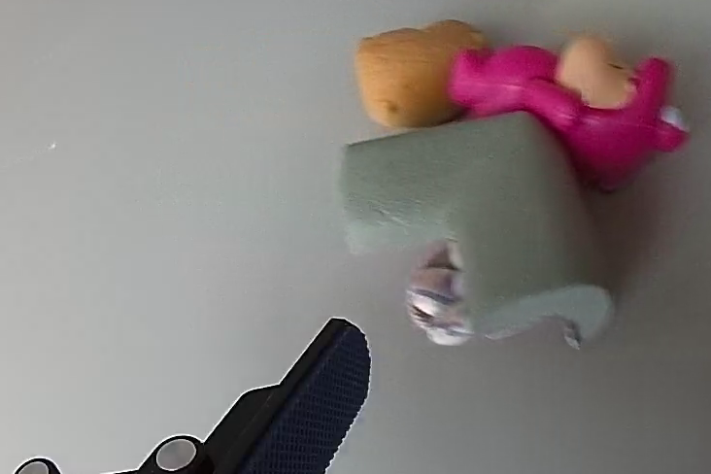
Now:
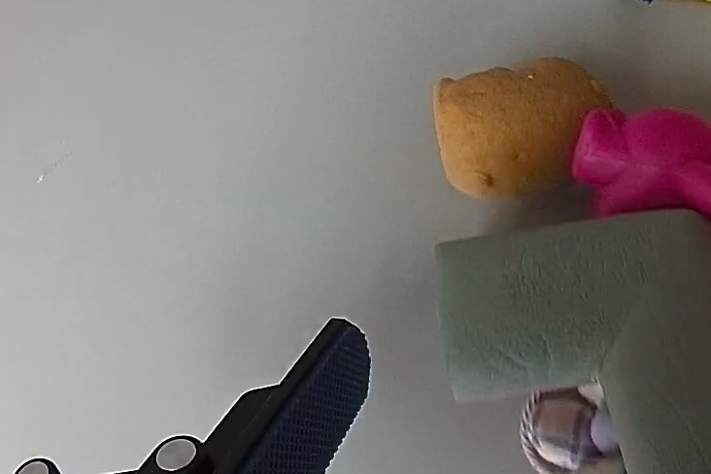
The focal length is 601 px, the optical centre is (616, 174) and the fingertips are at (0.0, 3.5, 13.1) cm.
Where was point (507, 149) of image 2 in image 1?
[403, 81]
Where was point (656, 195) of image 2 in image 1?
[505, 106]
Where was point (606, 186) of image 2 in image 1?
[473, 103]
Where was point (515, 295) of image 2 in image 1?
[394, 173]
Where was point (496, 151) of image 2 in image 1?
[395, 83]
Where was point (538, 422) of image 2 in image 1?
[417, 281]
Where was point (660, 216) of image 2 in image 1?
[503, 116]
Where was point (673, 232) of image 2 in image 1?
[510, 126]
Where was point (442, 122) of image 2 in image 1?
[360, 68]
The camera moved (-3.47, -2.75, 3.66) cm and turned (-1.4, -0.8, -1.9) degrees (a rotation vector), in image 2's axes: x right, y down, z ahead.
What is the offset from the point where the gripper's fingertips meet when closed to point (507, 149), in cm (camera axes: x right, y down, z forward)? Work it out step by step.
Same point in image 1: (403, 81)
Lens distortion: too large to triangulate
Estimated depth ≈ 13.3 cm
Right of the camera = (x − centre x) × depth ÷ focal length = (507 − 616) × 13.3 ÷ 601 = -2.4 cm
Down from the camera = (y − centre y) × depth ÷ focal length = (149 − 174) × 13.3 ÷ 601 = -0.6 cm
Offset = (right, down, depth) − fingertips = (-2.4, -0.6, 13.3) − (0.0, 3.5, 13.1) = (-2.4, -4.1, 0.2) cm
Between the fingers? no
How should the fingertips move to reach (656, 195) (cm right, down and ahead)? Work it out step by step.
Same point in image 1: (505, 106)
Lens distortion: small
With the camera's turn undone = (505, 106) rotated by (1.4, 0.8, 1.9) degrees = (516, 88)
Parallax in x = 516 − 656 = -140 px
Pixels from centre = 516 − 616 = -100 px
Depth = (focal length × move right − pixels from centre × move ahead) ÷ parallax = (601 × (-3.47) − (-100) × 3.66) ÷ (-140) = (-2085.47 − (-366)) ÷ (-140) = -1719.47 ÷ (-140) = 12.3 cm
Right of the camera = (x − centre x) × depth ÷ focal length = (656 − 616) × 12.3 ÷ 601 = 0.8 cm
Down from the camera = (y − centre y) × depth ÷ focal length = (195 − 174) × 12.3 ÷ 601 = 0.4 cm
Offset = (right, down, depth) − fingertips = (0.8, 0.4, 12.3) − (0.0, 3.5, 13.1) = (0.8, -3.1, -0.8) cm
Between the fingers? no
